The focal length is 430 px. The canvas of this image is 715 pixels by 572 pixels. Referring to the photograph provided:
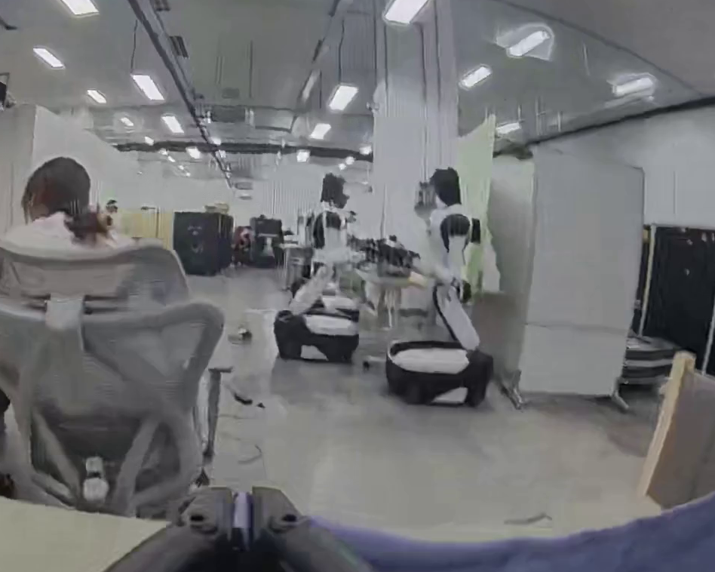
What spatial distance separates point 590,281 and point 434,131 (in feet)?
11.089

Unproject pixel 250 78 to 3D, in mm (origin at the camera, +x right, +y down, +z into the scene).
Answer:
(-1746, -3768, 7045)

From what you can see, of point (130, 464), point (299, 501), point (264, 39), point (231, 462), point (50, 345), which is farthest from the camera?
point (264, 39)

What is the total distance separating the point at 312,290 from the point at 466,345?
1.329m

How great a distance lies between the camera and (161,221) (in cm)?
617.4

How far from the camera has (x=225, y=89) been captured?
7.160 metres

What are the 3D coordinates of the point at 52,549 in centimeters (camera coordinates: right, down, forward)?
(-50.7, 47.4, 52.2)

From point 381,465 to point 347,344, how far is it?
1586 millimetres

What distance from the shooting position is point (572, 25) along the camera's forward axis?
19.288 ft

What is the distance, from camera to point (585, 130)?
280.25 inches

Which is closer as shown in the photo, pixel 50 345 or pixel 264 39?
pixel 50 345

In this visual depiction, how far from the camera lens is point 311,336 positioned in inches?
132.96

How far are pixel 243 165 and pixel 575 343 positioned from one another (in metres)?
5.996

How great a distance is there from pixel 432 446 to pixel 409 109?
4.601 meters

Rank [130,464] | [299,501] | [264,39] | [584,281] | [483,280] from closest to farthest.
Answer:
[130,464], [299,501], [584,281], [483,280], [264,39]

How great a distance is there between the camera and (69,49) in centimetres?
499.1

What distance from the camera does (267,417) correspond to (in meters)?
2.280

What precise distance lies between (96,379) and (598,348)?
324.8 cm

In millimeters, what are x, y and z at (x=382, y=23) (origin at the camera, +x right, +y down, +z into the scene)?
(547, -3606, 5340)

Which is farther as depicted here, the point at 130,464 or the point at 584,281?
the point at 584,281

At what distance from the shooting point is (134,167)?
6559mm

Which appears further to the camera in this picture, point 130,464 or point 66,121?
point 66,121

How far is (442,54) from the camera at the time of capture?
541.0 cm
